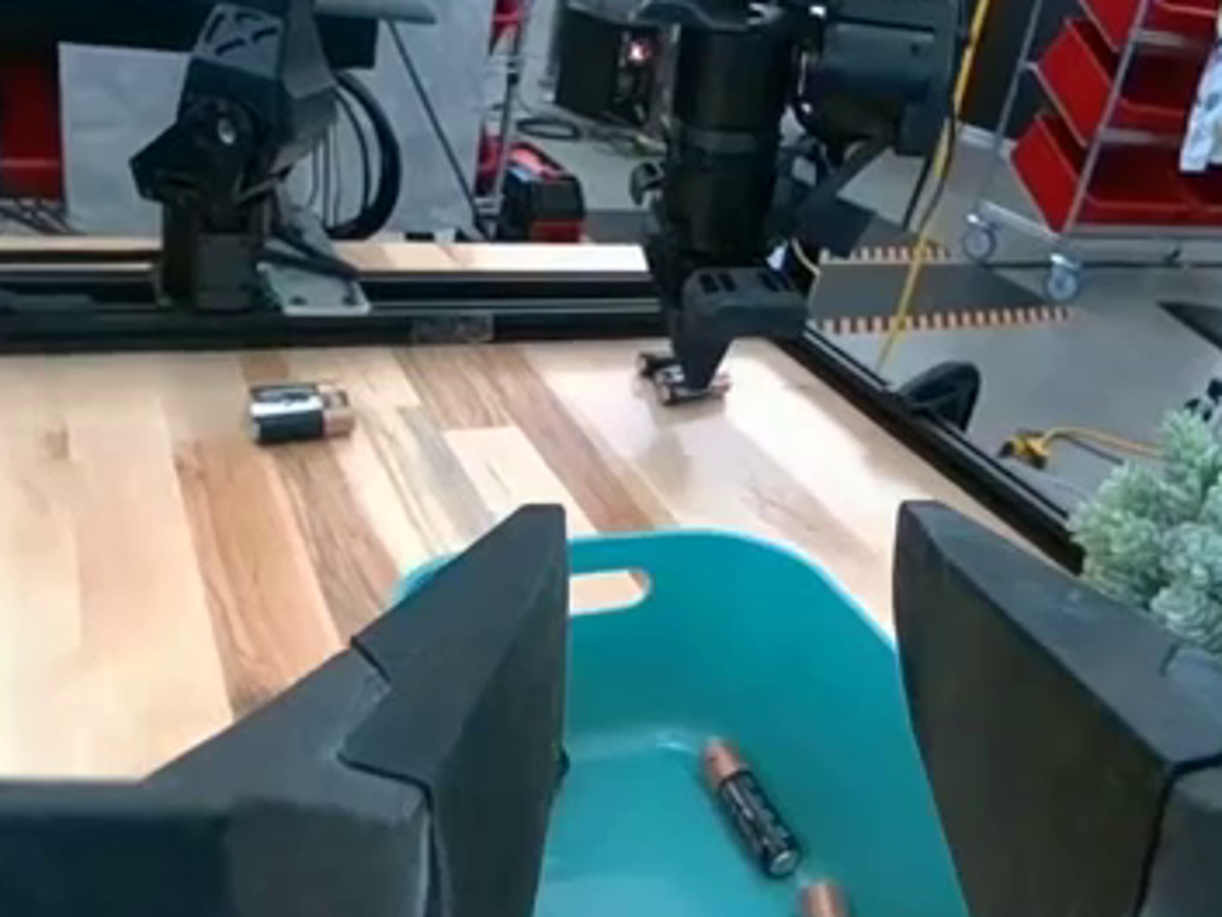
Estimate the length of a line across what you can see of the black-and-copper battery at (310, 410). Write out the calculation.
Physical span ≈ 4.7 cm
Edge pixels: (251, 416), (347, 407)
Span in pixels = √((347 − 251)² + (416 − 407)²) = 96 px
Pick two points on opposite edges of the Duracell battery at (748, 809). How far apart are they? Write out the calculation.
Physical span ≈ 4.9 cm
Edge pixels: (707, 747), (790, 871)
Span in pixels = √((790 − 707)² + (871 − 747)²) = 149 px
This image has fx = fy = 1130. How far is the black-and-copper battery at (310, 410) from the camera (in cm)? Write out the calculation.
Distance = focal length × physical span ÷ span in pixels = 1130 × 4.7 ÷ 96 = 55.3 cm
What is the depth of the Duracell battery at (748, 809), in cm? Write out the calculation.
Distance = focal length × physical span ÷ span in pixels = 1130 × 4.9 ÷ 149 = 37.2 cm
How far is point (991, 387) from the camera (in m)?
3.044
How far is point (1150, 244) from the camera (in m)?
4.041
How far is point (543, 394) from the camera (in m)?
0.646
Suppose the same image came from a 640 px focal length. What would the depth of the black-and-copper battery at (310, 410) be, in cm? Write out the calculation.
Distance = focal length × physical span ÷ span in pixels = 640 × 4.7 ÷ 96 = 31.3 cm
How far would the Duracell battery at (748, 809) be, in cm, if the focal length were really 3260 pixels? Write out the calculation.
Distance = focal length × physical span ÷ span in pixels = 3260 × 4.9 ÷ 149 = 107.2 cm
